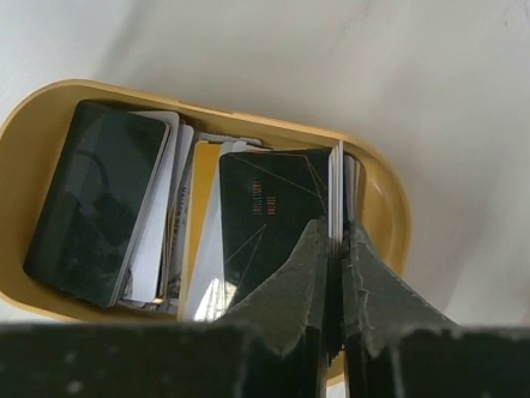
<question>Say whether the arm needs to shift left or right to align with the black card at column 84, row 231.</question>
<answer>left</answer>
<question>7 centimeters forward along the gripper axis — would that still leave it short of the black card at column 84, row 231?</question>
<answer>nope</answer>
